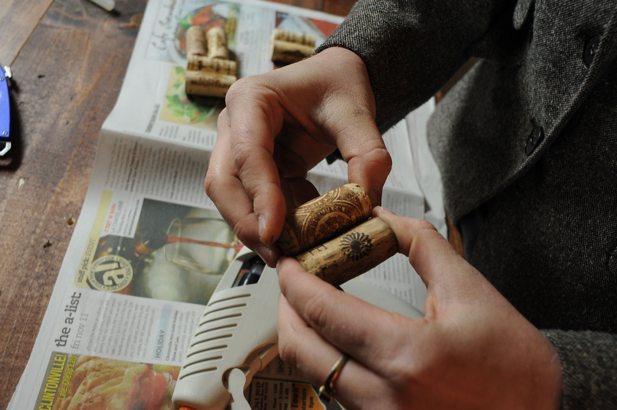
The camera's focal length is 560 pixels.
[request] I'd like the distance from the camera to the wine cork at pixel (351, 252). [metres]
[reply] Maybe 0.24 m.
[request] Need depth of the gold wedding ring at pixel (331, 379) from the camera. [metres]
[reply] Roughly 0.22 m from the viewpoint.
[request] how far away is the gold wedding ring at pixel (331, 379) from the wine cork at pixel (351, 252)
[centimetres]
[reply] About 5 cm apart.
